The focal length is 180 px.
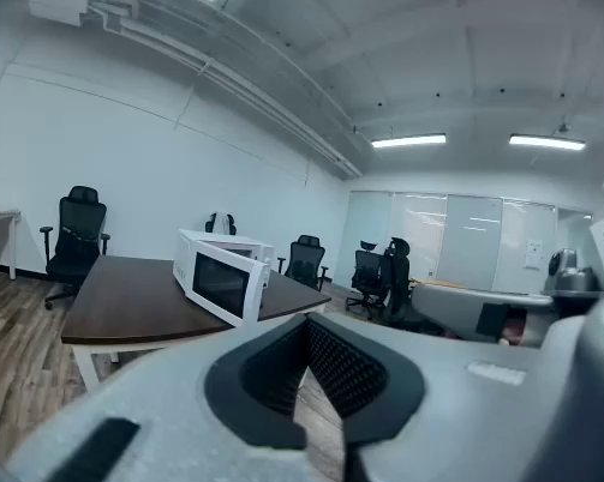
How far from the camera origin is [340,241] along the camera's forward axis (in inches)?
175.34

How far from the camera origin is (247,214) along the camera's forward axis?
274.9 centimetres

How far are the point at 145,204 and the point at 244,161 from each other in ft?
4.924

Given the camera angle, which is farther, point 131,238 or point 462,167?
point 462,167

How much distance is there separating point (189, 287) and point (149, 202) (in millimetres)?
1827

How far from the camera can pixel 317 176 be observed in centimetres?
381.3

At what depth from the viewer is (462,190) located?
276.3 centimetres

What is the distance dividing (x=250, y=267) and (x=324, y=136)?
3.607 meters

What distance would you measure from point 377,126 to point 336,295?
140.14 inches

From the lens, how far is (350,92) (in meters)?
2.639

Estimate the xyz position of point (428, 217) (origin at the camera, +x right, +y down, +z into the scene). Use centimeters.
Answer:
(253.9, -44.2, 322.1)

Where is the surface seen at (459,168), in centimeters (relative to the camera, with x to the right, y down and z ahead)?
(314.9, -139.8, 279.1)

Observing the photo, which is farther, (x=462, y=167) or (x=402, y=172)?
(x=402, y=172)

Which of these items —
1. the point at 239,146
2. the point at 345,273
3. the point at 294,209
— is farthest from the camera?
the point at 345,273

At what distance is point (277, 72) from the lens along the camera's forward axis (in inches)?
81.30

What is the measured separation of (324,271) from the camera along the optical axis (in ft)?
7.613

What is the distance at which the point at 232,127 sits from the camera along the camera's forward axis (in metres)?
2.290

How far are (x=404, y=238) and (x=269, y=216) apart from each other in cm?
274.4

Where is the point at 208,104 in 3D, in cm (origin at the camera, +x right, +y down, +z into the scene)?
(-130.2, -187.7, 195.3)

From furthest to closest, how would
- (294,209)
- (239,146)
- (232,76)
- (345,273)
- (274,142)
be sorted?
(345,273), (294,209), (274,142), (239,146), (232,76)

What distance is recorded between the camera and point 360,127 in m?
3.347

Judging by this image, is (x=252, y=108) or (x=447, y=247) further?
(x=447, y=247)

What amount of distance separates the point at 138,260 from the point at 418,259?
409.3cm
